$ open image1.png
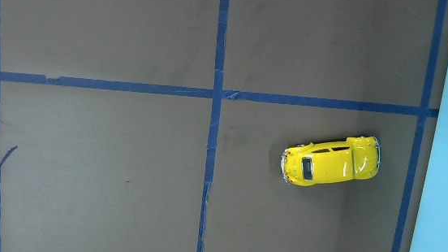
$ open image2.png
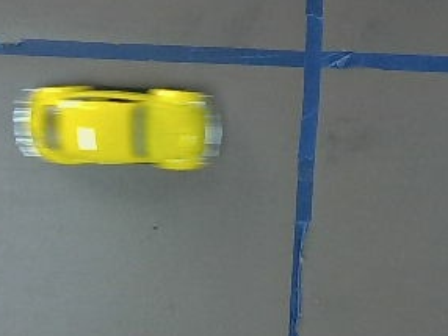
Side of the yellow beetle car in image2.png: left.
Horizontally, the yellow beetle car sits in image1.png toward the right.
